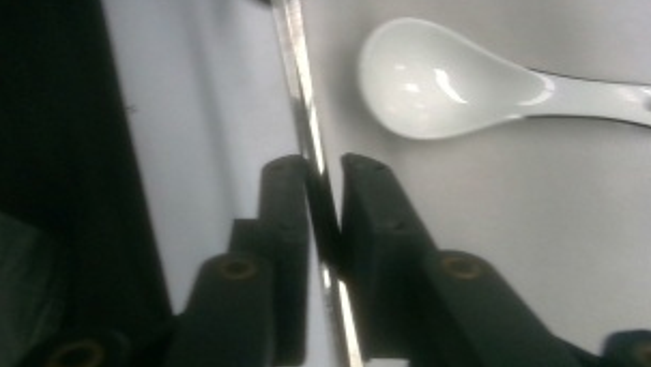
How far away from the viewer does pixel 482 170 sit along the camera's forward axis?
0.19 m

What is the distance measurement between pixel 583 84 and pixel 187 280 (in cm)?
17.0

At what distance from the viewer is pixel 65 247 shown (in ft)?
0.73

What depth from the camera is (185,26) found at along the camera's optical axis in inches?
6.69

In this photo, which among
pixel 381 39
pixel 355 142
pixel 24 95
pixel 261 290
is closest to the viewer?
pixel 261 290

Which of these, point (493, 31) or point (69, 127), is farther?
point (69, 127)

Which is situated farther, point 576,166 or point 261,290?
point 576,166

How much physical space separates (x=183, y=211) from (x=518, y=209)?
0.13 metres

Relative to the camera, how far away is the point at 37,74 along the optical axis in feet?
0.69

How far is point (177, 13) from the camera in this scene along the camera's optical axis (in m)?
0.17

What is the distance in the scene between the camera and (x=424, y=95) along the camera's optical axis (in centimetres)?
17.2

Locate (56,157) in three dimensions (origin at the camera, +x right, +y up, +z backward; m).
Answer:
(-0.128, 0.012, -0.211)

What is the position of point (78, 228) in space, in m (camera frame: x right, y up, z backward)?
(-0.122, -0.022, -0.220)

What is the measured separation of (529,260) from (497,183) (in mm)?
33

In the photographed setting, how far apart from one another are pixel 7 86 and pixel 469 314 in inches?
9.21

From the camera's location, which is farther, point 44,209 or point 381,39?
point 44,209

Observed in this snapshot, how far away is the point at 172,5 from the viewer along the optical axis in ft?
0.56

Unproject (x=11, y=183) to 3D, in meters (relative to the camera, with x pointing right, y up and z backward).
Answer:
(-0.149, 0.000, -0.208)

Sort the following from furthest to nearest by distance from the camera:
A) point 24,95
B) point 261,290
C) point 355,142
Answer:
point 24,95
point 355,142
point 261,290

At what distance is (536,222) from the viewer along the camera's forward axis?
0.19 m

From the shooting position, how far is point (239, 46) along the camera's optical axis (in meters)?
0.17

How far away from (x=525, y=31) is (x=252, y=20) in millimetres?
108

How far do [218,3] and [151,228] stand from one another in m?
0.09
